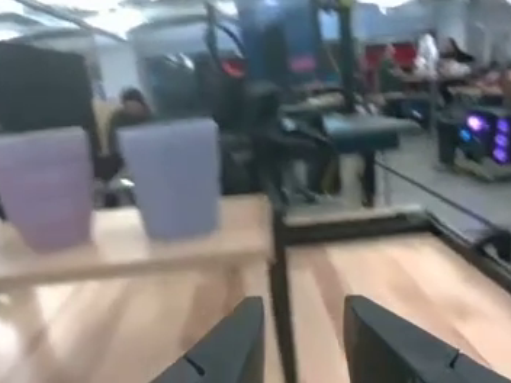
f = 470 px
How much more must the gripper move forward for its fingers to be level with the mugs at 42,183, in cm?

29.9

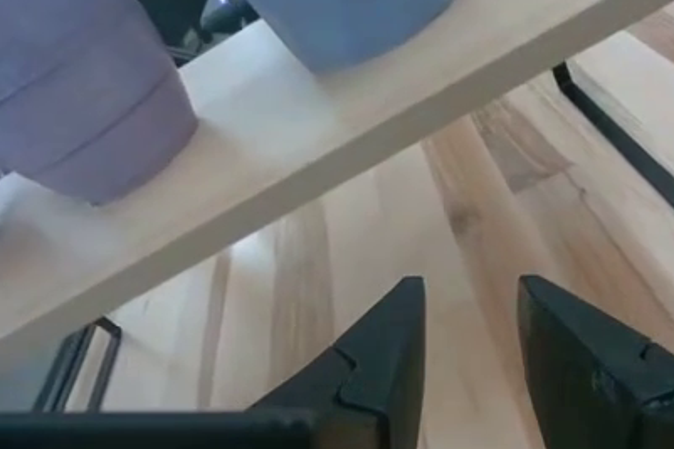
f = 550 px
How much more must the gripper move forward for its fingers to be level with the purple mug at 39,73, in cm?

8.8

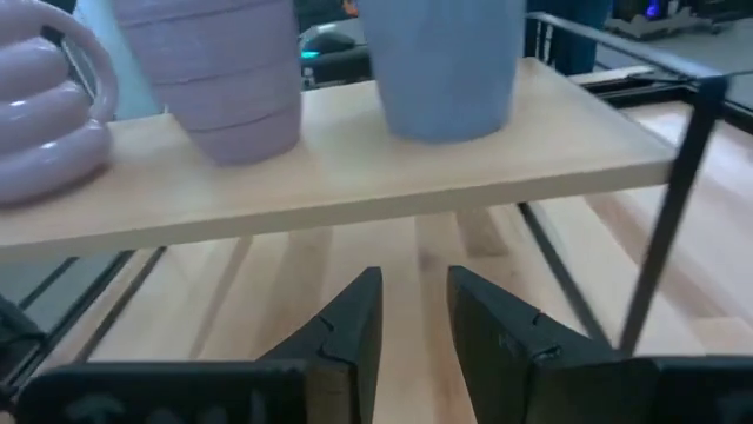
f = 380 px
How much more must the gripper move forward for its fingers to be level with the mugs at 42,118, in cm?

12.2

